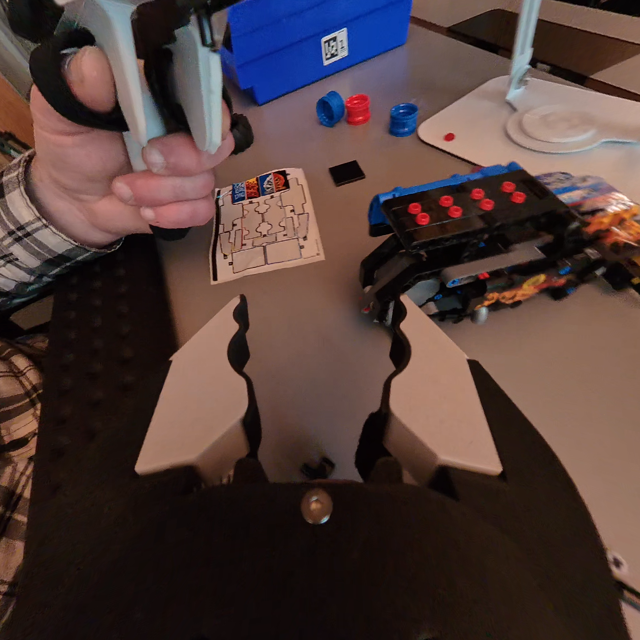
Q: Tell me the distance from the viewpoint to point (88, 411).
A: Roughly 17.9 centimeters from the viewpoint.
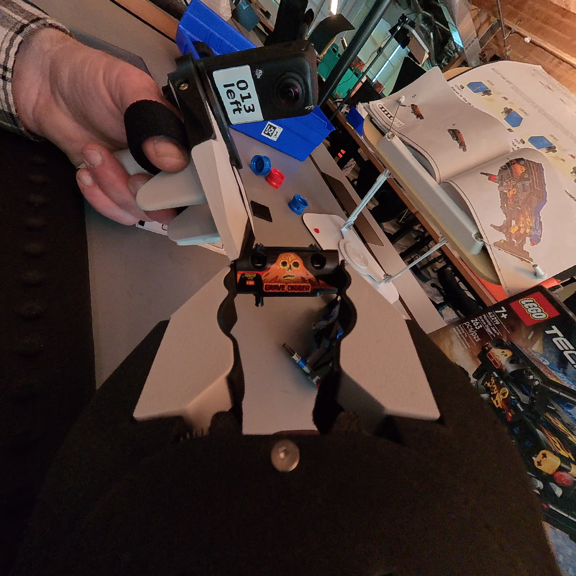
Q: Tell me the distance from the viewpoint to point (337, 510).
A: Roughly 4.2 centimeters from the viewpoint.
